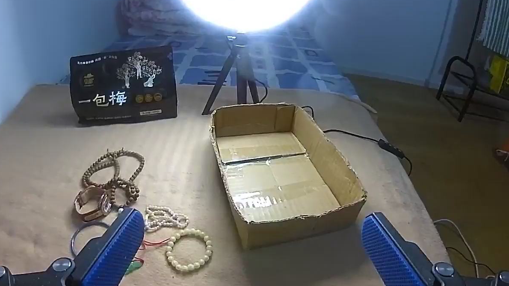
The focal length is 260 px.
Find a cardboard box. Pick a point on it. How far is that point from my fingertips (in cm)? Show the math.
Where the fingertips would meet: at (252, 206), depth ≈ 12.9 cm
Cardboard box: at (290, 184), depth ≈ 40.3 cm
Forward = object depth - fingertip depth = 40.3 - 12.9 = 27.4 cm
Right of the fingertips ≈ 6.0 cm
Down from the fingertips ≈ 4.3 cm
Distance = √(forward² + right² + down²) = √(27.4² + 6.0² + 4.3²) = 28.4 cm
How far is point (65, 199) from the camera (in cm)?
33.3
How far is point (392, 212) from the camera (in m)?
0.364
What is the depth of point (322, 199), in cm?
37.5
